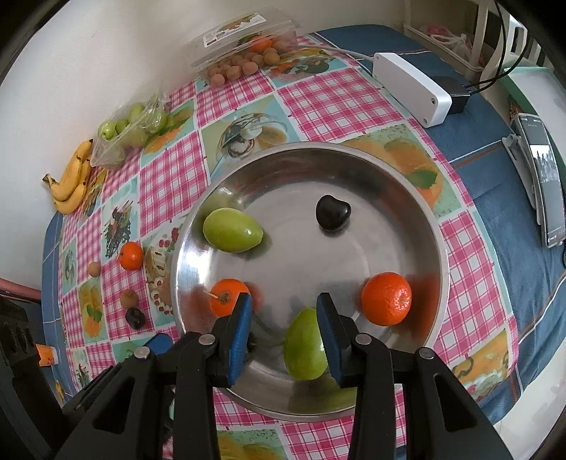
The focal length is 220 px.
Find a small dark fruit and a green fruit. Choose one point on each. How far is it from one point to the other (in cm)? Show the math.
Small dark fruit: at (333, 213), depth ≈ 17.3 cm
Green fruit: at (230, 230), depth ≈ 18.3 cm
Difference in the image plane ≈ 8.7 cm
Depth difference = 18.3 - 17.3 = 1.0 cm
Distance = √(difference in the image plane² + depth difference²) = √(8.7² + 1.0²) = 8.8 cm
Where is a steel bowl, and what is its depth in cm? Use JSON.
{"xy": [392, 232], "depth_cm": 17.3}
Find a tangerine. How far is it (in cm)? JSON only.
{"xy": [386, 296], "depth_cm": 13.7}
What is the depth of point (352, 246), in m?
0.185
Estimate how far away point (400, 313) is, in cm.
13.3
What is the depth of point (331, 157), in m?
0.181
